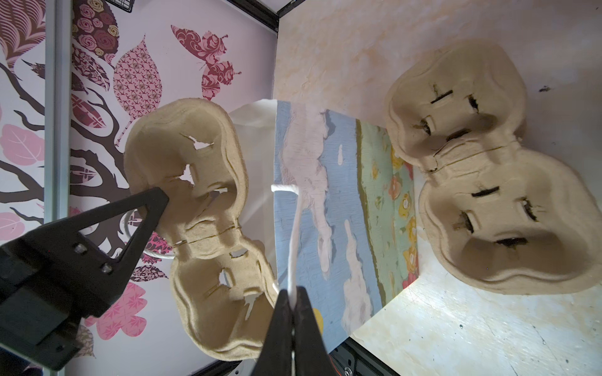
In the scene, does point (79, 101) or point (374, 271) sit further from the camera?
point (79, 101)

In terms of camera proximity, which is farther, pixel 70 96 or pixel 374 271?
pixel 70 96

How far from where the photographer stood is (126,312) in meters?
0.500

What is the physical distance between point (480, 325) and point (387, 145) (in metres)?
0.250

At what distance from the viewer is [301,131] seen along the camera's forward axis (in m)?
0.178

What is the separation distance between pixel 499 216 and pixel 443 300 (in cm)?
16.5

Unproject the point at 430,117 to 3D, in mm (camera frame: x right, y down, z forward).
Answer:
(156, -67, 240)

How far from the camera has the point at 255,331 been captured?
194 mm

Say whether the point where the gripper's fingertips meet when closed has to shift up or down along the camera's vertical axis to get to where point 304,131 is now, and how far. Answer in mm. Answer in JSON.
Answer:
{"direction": "up", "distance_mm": 90}

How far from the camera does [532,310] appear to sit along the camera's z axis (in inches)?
9.53

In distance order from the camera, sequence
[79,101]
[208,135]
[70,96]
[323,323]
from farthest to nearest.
[79,101] > [70,96] > [208,135] > [323,323]

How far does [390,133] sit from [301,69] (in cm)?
37.9

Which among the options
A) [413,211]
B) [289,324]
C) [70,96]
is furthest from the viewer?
[70,96]

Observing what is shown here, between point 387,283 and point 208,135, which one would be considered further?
point 387,283

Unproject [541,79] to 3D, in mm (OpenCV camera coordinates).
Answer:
(288, -109, 244)

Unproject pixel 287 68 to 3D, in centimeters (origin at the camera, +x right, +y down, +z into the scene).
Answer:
(-1.5, -29.0, 58.2)

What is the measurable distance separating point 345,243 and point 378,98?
0.953 feet

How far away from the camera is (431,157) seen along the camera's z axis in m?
0.211

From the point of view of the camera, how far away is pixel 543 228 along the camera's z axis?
18.2 cm

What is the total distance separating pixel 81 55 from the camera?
40.7 centimetres

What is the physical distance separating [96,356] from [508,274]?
2.449 ft

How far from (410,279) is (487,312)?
90mm

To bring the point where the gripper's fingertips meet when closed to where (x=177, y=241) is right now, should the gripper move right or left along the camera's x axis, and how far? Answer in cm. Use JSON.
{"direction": "left", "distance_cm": 10.4}

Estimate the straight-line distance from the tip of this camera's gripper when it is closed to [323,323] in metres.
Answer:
0.096

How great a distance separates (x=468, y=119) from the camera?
219 mm

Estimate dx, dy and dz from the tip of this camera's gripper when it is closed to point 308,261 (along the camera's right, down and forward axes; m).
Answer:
(0.012, 0.010, 0.075)

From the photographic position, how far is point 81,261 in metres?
0.141
